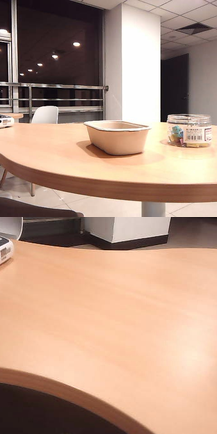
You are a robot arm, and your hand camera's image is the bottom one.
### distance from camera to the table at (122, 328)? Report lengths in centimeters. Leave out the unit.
43

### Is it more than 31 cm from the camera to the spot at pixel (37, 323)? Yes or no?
Yes

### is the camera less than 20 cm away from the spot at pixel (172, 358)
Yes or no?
No

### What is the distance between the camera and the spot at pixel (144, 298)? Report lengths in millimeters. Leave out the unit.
530

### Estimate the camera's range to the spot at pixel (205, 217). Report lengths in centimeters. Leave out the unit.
595

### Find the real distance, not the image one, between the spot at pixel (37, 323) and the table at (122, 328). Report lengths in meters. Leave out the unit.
0.13

